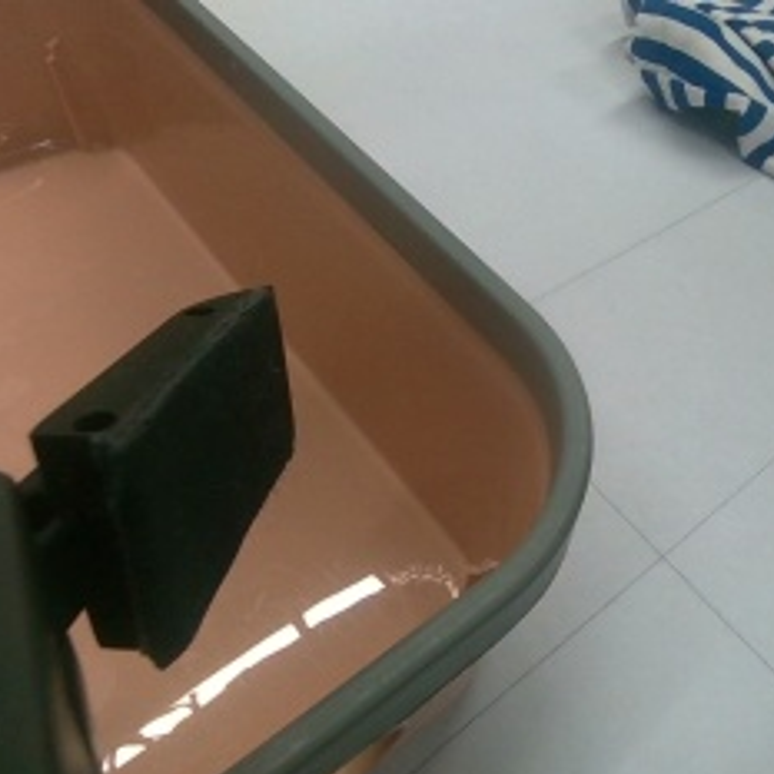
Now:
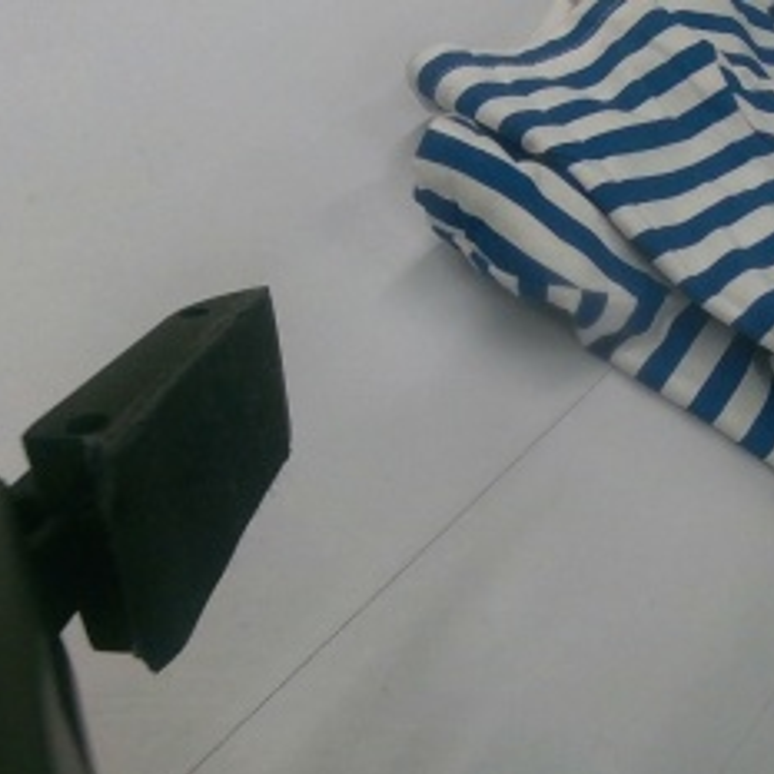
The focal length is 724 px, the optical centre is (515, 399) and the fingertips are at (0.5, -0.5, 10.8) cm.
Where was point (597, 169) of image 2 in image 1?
[759, 34]
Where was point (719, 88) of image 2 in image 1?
out of view
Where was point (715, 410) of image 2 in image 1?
out of view
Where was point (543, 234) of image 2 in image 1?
[725, 59]
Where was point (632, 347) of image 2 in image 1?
out of view
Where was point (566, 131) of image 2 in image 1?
[738, 16]
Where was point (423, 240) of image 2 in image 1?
[629, 92]
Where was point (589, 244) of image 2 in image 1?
[755, 74]
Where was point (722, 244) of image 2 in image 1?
out of view
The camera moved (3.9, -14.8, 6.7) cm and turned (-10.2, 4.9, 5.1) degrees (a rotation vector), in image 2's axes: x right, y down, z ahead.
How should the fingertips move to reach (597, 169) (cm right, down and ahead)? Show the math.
In image 1: (759, 34)
Lens distortion: small
Without the rotation = (759, 34) rotated by (10.2, -4.9, -5.1) degrees = (674, -154)
Disparity in y = -154 − 169 = -323 px
Pixels from centre = -154 − 399 = -553 px
Depth = (focal length × move down − pixels from centre × move ahead) / disparity = (724 × (-14.8) − (-553) × 6.7) / (-323) = (-10715.2 − (-3705.1)) / (-323) = -7010.1 / (-323) = 21.7 cm
Right of the camera = (x − centre x) × depth / focal length = (597 − 515) × 21.7 / 724 = 2.5 cm
Down from the camera = (y − centre y) × depth / focal length = (169 − 399) × 21.7 / 724 = -6.9 cm
From the fingertips = (right, down, depth) − fingertips = (2.5, -6.9, 21.7) − (0.5, -0.5, 10.8) = (2.0, -6.4, 10.9) cm
Between the fingers? no
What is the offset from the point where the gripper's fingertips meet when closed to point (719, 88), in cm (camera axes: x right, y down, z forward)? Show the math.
In image 1: out of view, so can't triangulate
Depth ≈ 24.5 cm
Right of the camera = (x − centre x) × depth / focal length = (719 − 515) × 24.5 / 724 = 6.9 cm
Down from the camera = (y − centre y) × depth / focal length = (88 − 399) × 24.5 / 724 = -10.5 cm
From the fingertips = (right, down, depth) − fingertips = (6.9, -10.5, 24.5) − (0.5, -0.5, 10.8) = (6.4, -10.0, 13.7) cm
Between the fingers? no
